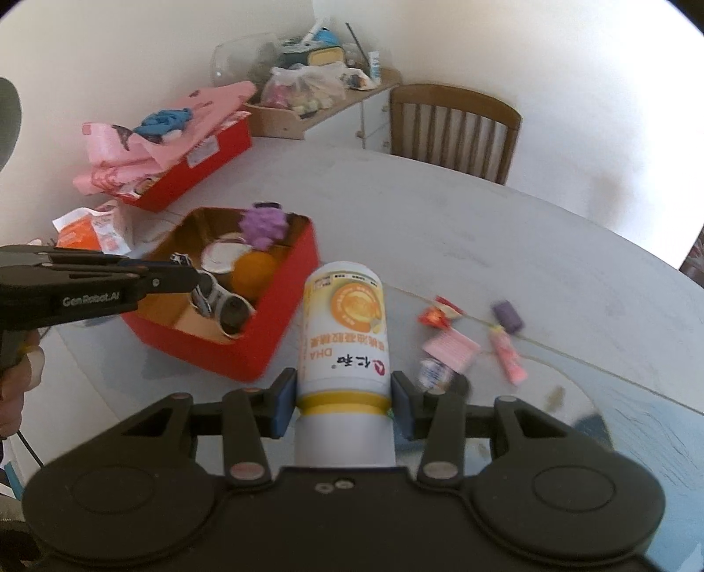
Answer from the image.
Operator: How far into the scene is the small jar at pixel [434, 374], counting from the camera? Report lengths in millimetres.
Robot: 274mm
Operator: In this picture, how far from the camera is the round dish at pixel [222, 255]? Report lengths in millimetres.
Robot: 373mm
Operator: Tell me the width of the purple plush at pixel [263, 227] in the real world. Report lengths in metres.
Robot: 0.053m
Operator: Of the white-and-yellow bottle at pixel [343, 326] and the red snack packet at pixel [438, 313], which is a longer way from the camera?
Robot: The red snack packet
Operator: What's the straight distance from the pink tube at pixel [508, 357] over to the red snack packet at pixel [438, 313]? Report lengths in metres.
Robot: 0.082m
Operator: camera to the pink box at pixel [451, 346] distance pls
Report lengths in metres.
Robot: 0.293m
